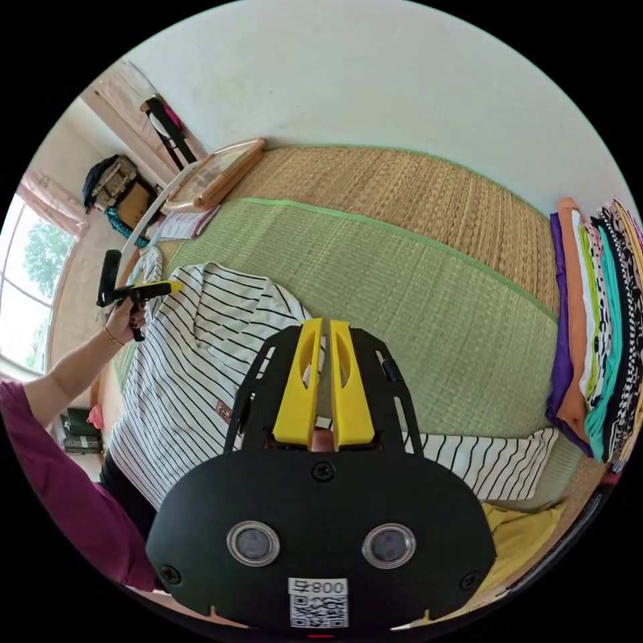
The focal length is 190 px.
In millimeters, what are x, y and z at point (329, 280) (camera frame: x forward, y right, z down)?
(327, 9, -85)

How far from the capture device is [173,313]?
41.4 centimetres

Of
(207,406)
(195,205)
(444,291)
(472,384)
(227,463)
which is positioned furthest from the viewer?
(195,205)

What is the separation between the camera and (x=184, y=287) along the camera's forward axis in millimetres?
425

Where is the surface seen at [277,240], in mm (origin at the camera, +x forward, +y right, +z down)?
(382, -104, -193)

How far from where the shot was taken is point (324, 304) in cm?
32.0

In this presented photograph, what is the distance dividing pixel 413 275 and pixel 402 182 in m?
0.258

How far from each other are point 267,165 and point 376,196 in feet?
1.480

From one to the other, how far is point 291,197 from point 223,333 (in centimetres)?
37.0

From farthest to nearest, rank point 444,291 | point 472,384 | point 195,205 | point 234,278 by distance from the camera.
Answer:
point 195,205 → point 234,278 → point 444,291 → point 472,384

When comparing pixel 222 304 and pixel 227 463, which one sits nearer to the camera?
pixel 227 463

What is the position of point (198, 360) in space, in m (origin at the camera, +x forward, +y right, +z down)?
(0.354, -0.278, 0.073)

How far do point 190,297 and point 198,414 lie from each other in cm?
29.1

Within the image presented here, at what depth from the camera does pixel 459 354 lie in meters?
0.244

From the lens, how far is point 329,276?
32.8cm

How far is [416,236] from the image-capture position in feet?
0.989

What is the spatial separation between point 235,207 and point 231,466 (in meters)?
0.641

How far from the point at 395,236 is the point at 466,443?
1.230 feet

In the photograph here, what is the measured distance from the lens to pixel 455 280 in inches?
10.54

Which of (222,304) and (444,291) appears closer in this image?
(444,291)

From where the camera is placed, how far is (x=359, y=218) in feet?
1.118

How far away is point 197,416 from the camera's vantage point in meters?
0.323

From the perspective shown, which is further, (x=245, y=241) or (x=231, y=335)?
(x=245, y=241)
